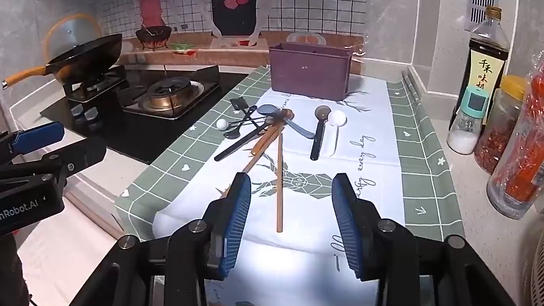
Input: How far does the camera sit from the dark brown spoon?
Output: It's about 43.5 centimeters away.
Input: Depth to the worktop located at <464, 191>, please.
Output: Its depth is about 28.7 centimeters.
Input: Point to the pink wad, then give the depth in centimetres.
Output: No pink wad in view, so I can't say.
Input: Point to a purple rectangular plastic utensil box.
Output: <310, 75>
